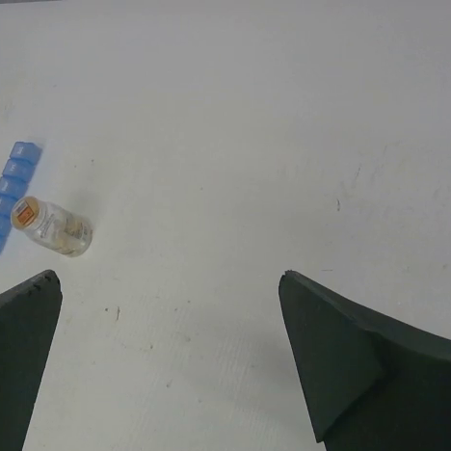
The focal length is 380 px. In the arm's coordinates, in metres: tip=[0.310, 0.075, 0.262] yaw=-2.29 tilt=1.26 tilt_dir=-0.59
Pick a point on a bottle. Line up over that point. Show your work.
Bottle: pixel (49, 225)
Going straight down, the gripper lands at: (263, 334)
Gap right in the image ~ -0.213 m
Gap up in the image ~ 0.115 m
Image right, in the arm's axes = (cos(yaw), sin(yaw)) = (cos(-2.29), sin(-2.29)) = (-0.659, -0.752)
Image up, in the arm's axes = (-sin(yaw), cos(yaw)) = (0.752, -0.659)
Move = gap right * image right + gap up * image up = -0.213 * (-0.659, -0.752) + 0.115 * (0.752, -0.659) = (0.227, 0.084) m
Goal = tip + move = (0.310, 0.075) + (0.227, 0.084) = (0.537, 0.159) m
Length of the move = sqrt(0.227**2 + 0.084**2) = 0.242 m
Already lined up (within 0.02 m)? 0.242 >= 0.02, so no
